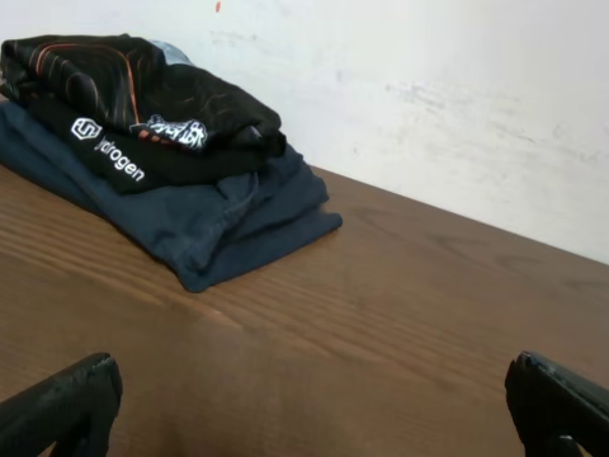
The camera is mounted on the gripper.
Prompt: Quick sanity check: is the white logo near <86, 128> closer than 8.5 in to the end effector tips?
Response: Nope.

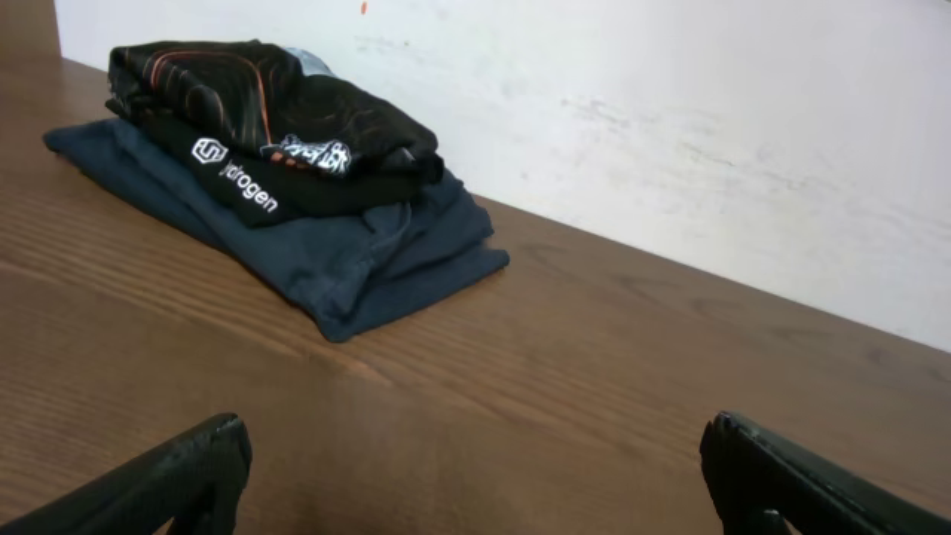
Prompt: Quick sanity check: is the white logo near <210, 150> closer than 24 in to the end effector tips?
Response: Yep.

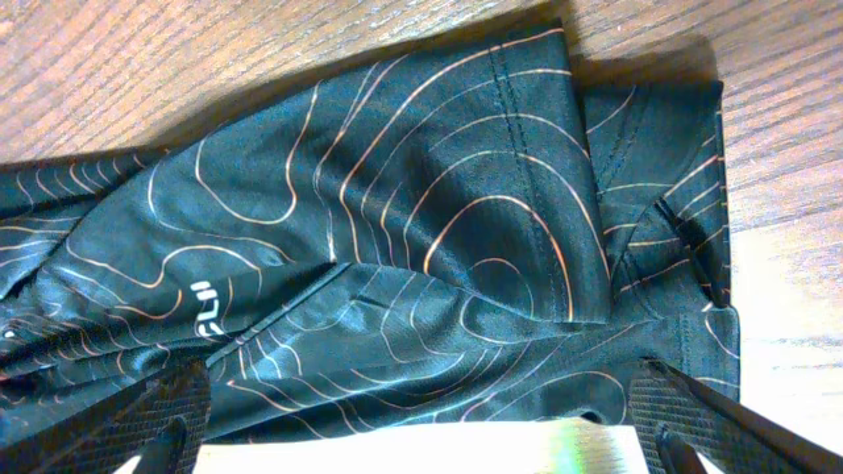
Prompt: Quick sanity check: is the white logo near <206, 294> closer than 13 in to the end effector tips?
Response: Yep.

